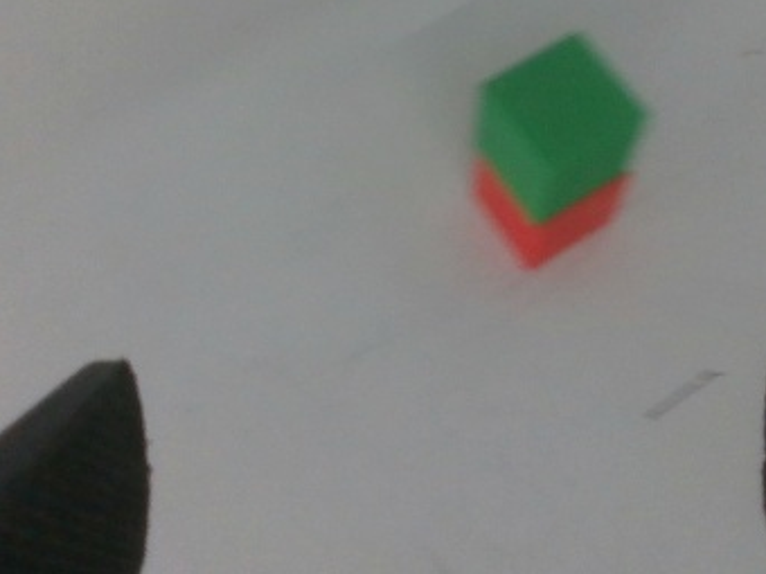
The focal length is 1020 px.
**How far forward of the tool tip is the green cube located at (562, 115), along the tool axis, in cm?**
Estimated 28.4 cm.

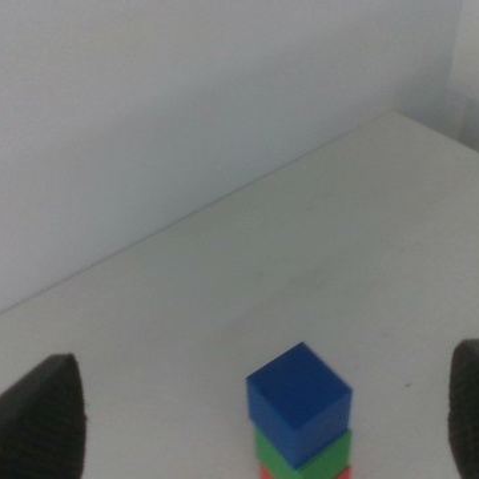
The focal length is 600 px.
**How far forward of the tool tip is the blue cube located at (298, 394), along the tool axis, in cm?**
Estimated 22.0 cm.

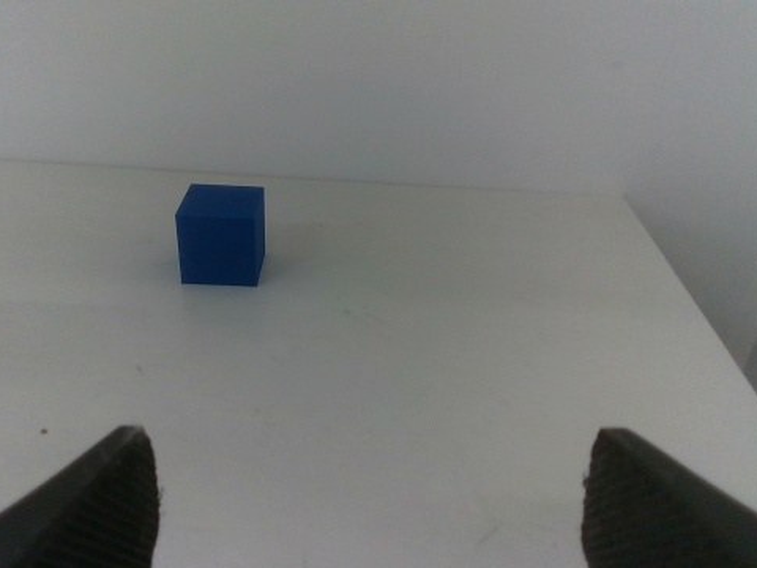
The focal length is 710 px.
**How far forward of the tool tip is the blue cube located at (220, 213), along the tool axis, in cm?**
Estimated 33.5 cm.

